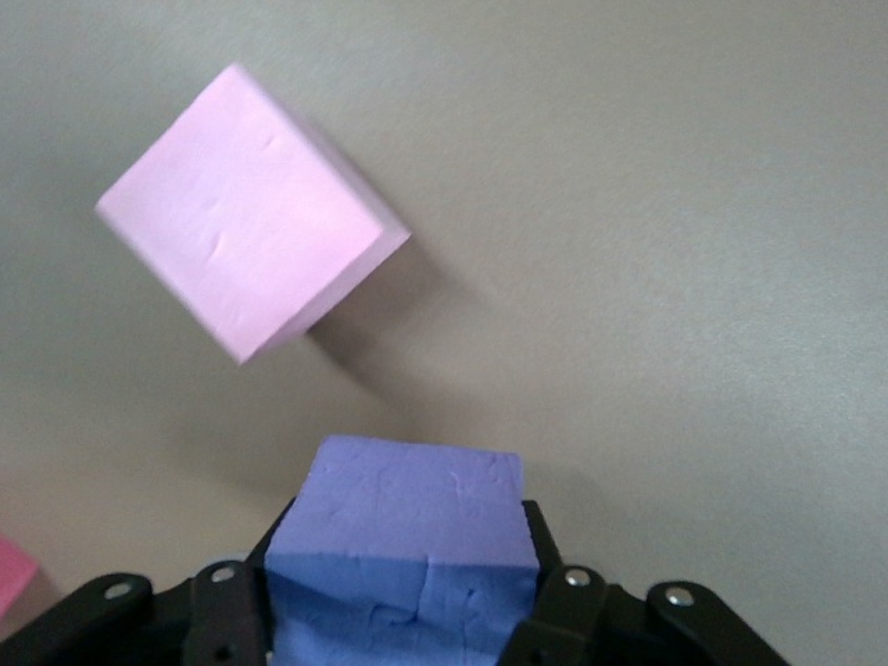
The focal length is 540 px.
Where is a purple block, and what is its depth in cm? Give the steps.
Position in the image: (403, 558)
Edge pixels: (268, 550), (533, 550)
Apparent size = 533 - 268 = 265 px
True size ≈ 6.1 cm
Depth = focal length × true size / apparent size = 540 × 6.1 / 265 = 12.4 cm
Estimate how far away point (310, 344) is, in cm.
22.0
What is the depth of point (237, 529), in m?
0.24
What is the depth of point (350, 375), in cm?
22.1
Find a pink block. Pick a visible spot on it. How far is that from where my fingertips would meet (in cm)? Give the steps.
Where the fingertips would meet: at (414, 542), depth ≈ 16.4 cm
Pink block: at (257, 225), depth ≈ 15.4 cm
Forward = object depth - fingertip depth = 15.4 - 16.4 = -1.0 cm
Right of the fingertips ≈ -4.5 cm
Down from the fingertips ≈ -9.5 cm
Distance = √(forward² + right² + down²) = √((-1.0)² + (-4.5)² + (-9.5)²) = 10.6 cm
